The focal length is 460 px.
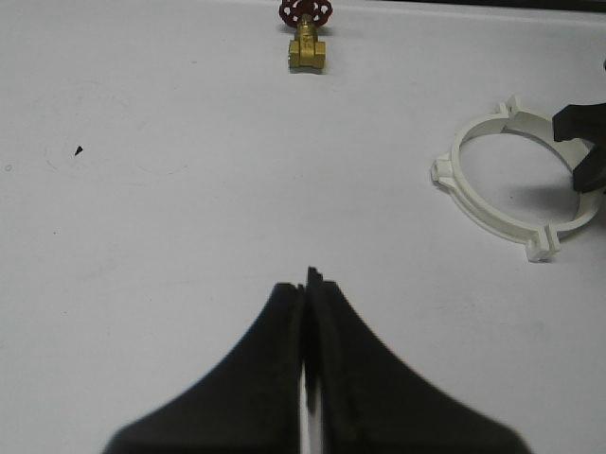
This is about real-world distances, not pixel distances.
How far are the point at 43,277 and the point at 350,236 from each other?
21.7cm

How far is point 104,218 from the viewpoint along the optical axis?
0.346m

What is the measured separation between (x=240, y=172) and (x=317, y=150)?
7.0cm

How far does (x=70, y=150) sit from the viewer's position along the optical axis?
0.377 meters

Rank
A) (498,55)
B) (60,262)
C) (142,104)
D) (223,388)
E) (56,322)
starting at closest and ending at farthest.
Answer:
(223,388)
(56,322)
(60,262)
(142,104)
(498,55)

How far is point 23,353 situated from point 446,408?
30.1cm

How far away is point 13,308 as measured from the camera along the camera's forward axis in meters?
0.304

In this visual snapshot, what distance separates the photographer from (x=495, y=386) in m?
0.303

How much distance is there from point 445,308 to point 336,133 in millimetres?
175

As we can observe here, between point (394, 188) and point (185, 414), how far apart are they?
33.6cm

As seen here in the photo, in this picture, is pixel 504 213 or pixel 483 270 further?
pixel 504 213

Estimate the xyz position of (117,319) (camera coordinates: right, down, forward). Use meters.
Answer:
(-0.122, 0.074, 0.306)

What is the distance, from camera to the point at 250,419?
63 mm

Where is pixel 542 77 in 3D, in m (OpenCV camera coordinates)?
(0.243, -0.132, 0.478)

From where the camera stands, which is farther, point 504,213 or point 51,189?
point 504,213

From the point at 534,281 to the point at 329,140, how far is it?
0.644ft

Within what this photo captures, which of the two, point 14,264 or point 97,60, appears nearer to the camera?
point 14,264

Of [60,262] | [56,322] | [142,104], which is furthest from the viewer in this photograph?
[142,104]

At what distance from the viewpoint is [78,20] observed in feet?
1.526

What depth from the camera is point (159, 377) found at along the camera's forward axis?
28.8cm

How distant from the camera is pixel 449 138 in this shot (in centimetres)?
42.1

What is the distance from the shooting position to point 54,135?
0.383m

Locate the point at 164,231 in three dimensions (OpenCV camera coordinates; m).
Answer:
(-0.103, 0.019, 0.344)
